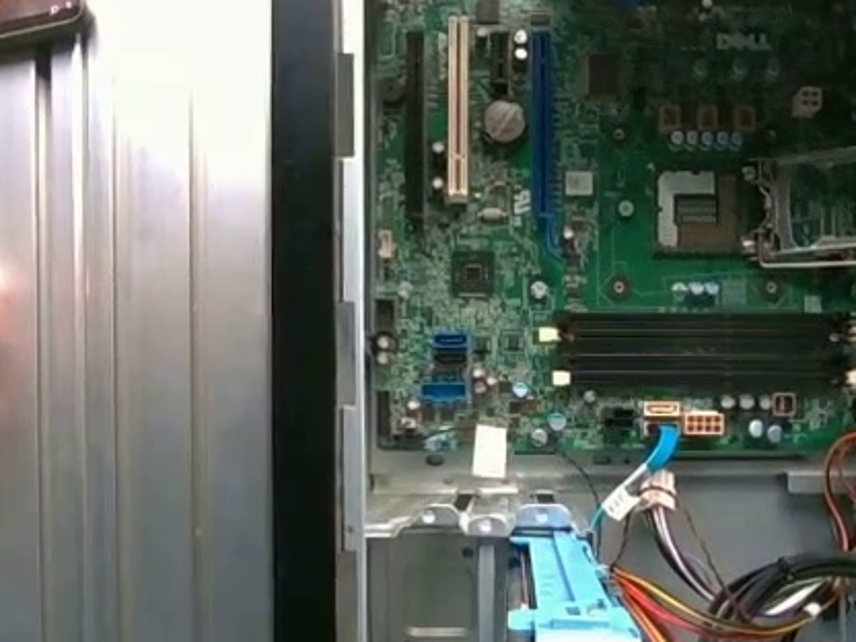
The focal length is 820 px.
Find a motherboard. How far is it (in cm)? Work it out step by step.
Pixel: (640, 206)
Opposite edges: (635, 448), (643, 2)
Span in pixels = sqrt((643 - 635)^2 + (448 - 2)^2) = 446 px
Actual span ≈ 21.9 cm
Distance from the camera = focal length * actual span / span in pixels = 820 * 21.9 / 446 = 40.3 cm
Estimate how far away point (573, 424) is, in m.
0.40
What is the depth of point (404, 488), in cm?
40.0
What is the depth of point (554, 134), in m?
0.40
